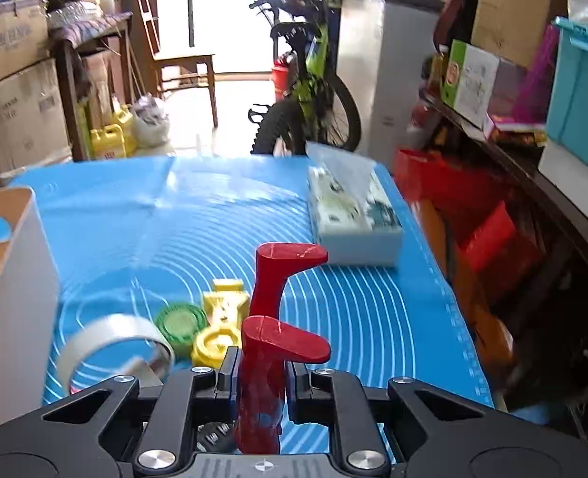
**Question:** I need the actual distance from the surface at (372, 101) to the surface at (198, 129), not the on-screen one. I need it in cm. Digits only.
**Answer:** 102.8

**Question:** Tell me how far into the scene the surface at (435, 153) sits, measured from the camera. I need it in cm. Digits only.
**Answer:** 113.7

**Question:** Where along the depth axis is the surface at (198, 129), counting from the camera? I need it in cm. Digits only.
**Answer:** 192.4

